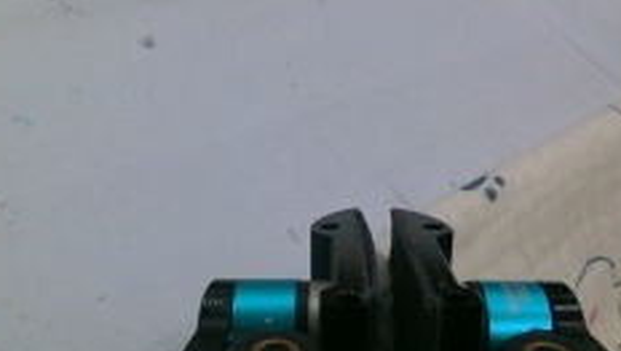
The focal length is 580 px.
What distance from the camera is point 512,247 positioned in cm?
14.6

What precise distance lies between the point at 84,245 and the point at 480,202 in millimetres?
110

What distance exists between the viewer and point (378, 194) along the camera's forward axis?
0.660 ft

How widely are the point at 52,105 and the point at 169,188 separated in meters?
0.05

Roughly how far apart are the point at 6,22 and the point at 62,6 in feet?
0.07

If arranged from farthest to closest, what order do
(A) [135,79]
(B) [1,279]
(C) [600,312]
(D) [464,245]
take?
(A) [135,79], (C) [600,312], (B) [1,279], (D) [464,245]

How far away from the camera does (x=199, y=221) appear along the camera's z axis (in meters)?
0.18

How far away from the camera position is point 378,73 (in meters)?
0.25

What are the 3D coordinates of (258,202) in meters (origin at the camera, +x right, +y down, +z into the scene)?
(-0.017, 0.009, 0.189)

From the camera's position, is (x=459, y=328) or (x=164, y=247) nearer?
(x=459, y=328)

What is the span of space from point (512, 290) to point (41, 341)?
120mm

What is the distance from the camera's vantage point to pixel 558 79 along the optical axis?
0.27 metres

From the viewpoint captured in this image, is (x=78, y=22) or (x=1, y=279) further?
(x=78, y=22)

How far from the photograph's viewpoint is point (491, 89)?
25.4cm

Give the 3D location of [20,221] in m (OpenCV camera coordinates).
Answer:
(-0.084, 0.013, 0.168)

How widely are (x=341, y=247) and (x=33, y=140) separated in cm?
13.8

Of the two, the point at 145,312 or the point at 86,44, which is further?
the point at 86,44

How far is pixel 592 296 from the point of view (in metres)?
0.18

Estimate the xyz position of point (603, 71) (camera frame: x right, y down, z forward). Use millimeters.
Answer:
(141, -50, 282)

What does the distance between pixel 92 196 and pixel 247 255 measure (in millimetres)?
51

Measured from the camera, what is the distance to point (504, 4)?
0.30 meters

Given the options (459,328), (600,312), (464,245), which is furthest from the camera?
(600,312)

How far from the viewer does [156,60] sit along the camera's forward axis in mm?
226
